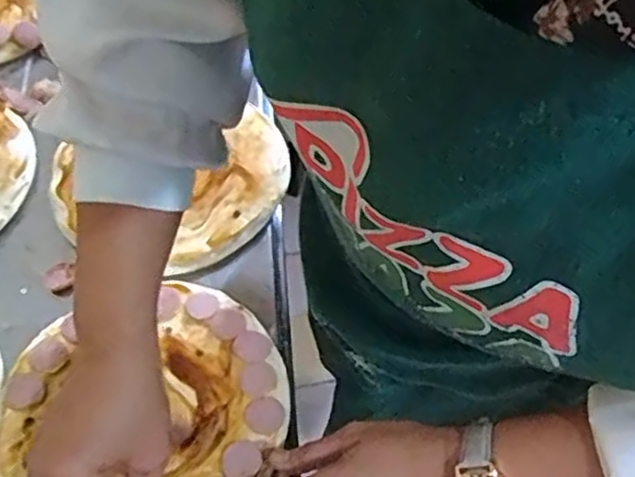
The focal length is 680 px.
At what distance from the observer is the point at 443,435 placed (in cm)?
41.0

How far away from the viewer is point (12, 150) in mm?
638

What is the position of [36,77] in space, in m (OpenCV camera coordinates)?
(-0.270, -0.155, 0.704)

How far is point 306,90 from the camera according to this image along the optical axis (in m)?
0.25

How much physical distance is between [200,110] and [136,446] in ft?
0.64

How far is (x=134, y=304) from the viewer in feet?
1.34

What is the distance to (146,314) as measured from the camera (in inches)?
16.21

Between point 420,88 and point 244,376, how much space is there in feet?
1.17

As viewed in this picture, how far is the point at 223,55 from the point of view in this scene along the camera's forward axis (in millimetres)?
422

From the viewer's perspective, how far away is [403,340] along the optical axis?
1.418 ft

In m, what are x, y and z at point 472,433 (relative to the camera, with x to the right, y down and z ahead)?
(0.093, 0.115, 0.392)

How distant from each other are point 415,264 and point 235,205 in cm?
33.5

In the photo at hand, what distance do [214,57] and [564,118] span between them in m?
0.28

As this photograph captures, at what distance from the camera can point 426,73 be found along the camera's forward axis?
0.19 meters

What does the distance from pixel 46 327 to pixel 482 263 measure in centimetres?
41.0

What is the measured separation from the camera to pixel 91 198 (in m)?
0.40

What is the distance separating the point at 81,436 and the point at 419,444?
7.61 inches

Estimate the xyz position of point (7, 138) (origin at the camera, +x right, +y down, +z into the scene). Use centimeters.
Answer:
(-27.3, -8.8, 64.4)
